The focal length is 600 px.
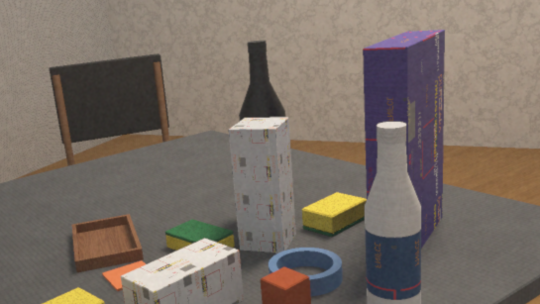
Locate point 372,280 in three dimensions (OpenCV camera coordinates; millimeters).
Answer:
(114, 145, 681)

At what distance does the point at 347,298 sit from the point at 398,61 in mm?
301

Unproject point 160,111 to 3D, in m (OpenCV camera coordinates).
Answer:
(-0.432, -0.160, 2.329)

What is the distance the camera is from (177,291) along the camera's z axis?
0.68 m

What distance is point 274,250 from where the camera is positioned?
2.947 ft

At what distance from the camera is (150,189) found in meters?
1.24

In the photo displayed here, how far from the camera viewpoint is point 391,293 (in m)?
0.67

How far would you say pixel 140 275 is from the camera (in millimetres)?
695

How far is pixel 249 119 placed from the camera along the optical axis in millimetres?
919

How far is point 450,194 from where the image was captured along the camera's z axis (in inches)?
42.91

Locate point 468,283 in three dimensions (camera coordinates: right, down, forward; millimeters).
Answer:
(249, 167, 778)

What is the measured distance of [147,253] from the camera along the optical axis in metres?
0.93

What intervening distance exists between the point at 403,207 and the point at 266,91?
377 mm

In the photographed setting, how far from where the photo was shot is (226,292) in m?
0.74
